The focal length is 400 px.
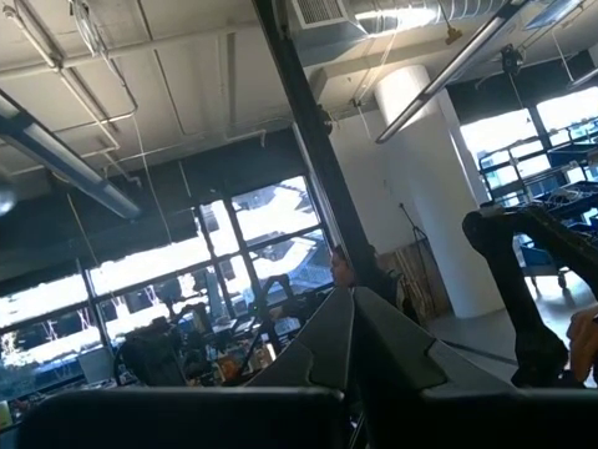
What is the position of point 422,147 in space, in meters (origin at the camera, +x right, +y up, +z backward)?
(1.436, 0.884, -4.601)

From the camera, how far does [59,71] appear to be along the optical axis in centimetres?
288.7

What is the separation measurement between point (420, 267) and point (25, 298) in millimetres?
4214

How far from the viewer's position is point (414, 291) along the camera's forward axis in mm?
4582

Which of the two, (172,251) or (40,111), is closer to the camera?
(40,111)

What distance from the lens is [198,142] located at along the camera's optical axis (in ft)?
15.62

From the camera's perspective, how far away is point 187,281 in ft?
14.40

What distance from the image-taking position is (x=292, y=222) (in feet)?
15.62

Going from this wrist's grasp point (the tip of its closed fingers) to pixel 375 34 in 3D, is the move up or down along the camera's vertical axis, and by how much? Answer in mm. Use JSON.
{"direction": "up", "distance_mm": 1478}

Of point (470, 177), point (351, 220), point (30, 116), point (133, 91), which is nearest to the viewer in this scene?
point (351, 220)

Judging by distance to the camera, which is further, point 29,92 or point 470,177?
point 470,177

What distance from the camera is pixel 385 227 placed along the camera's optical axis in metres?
4.72

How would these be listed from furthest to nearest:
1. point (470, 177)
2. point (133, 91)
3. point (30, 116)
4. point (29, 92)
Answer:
point (470, 177)
point (133, 91)
point (29, 92)
point (30, 116)

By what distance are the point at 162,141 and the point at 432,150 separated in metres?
3.01

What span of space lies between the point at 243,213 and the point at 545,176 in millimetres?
3637

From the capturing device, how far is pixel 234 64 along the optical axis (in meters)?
3.62

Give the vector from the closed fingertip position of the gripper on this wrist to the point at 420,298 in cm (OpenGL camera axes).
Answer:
(138.6, -83.4, -446.3)

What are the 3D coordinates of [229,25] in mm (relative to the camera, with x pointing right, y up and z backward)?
(-528, 1529, -3139)

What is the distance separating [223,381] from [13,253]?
11.689 feet

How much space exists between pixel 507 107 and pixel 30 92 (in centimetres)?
500.7

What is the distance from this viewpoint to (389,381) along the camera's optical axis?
7.0 cm

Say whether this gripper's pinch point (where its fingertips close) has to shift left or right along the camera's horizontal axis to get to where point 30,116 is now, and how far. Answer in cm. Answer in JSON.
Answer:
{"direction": "left", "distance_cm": 134.0}

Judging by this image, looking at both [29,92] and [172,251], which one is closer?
[29,92]

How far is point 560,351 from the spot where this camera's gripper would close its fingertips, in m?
0.74

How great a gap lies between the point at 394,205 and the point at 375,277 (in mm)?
4271

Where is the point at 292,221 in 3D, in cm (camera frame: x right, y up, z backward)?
(-7.3, 3.5, -476.2)

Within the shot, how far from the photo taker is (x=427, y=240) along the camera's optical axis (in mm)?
4670
